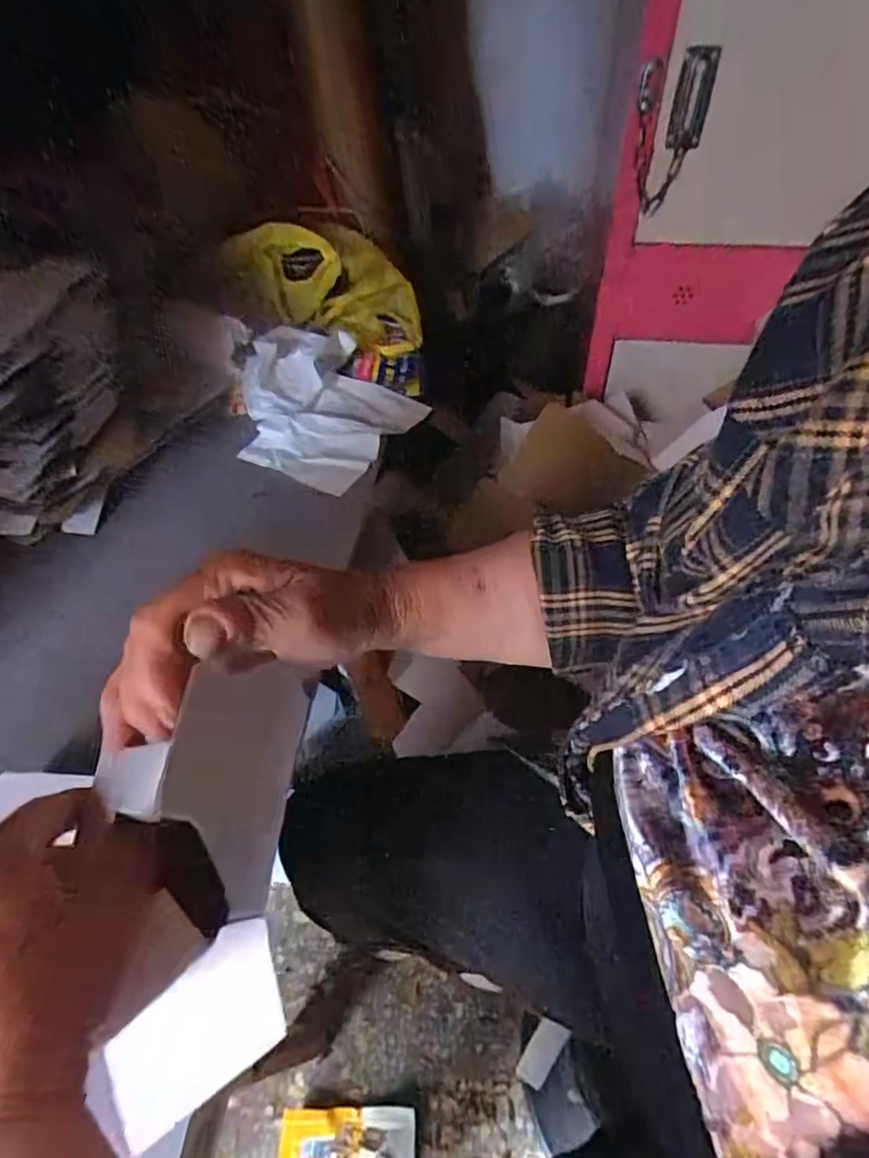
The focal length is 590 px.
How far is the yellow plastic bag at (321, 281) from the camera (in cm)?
69.2
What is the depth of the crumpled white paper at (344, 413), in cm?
62.1
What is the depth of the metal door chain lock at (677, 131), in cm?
69.3
